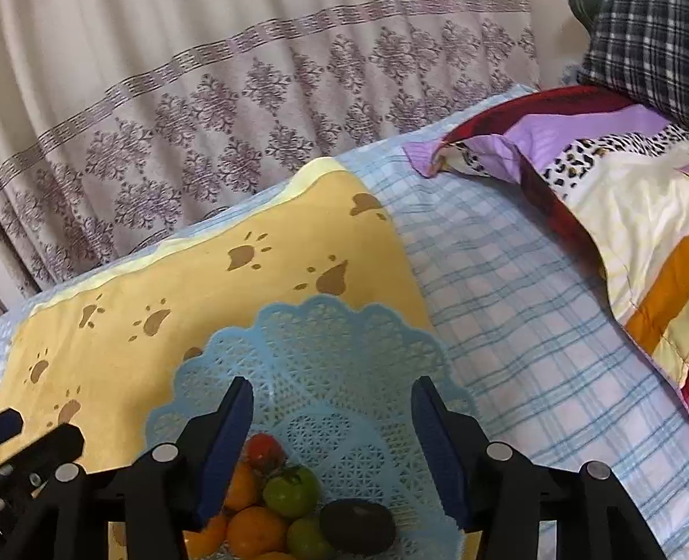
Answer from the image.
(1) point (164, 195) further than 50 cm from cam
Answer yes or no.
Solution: yes
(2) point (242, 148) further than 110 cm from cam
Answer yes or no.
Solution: no
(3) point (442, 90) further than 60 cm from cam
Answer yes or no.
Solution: yes
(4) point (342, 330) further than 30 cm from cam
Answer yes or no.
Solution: no
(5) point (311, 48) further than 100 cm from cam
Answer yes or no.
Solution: no
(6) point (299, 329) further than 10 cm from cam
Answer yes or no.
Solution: yes
